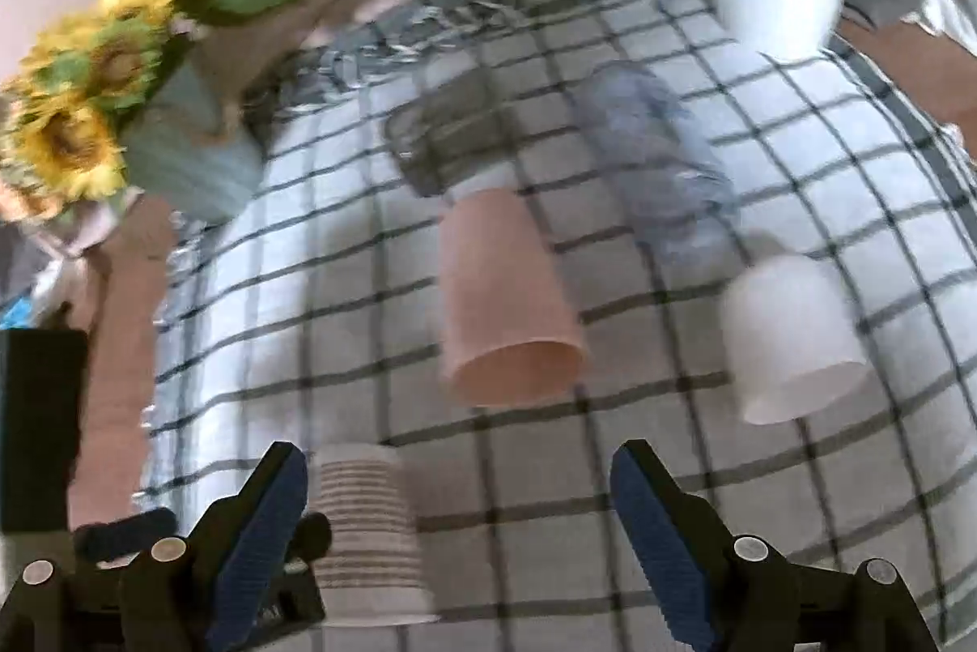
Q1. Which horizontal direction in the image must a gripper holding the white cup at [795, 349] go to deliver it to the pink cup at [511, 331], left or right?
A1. Left

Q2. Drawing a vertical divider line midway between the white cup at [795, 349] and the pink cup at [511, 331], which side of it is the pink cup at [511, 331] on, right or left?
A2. Left

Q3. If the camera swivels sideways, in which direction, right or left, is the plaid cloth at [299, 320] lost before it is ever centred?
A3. Right

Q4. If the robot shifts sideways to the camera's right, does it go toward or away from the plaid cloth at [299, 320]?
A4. Away from

